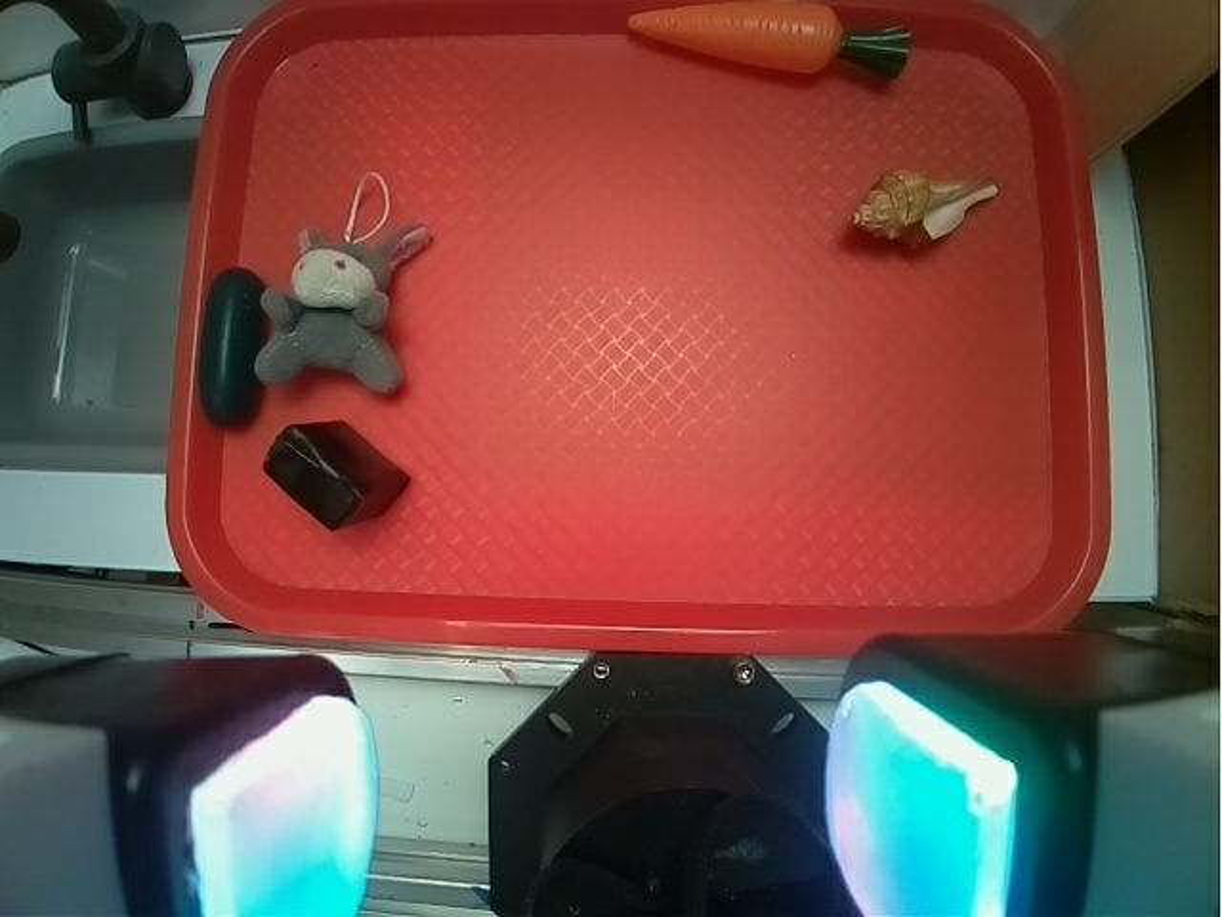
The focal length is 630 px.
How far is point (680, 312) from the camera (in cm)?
28.0
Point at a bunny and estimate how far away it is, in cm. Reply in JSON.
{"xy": [337, 306], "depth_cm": 25.3}
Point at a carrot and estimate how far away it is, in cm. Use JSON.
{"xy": [762, 33], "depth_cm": 26.6}
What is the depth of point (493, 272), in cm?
28.5
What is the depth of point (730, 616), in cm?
26.5
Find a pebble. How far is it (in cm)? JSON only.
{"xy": [233, 346], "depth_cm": 27.1}
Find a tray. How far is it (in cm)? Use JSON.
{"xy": [648, 575], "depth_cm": 27.3}
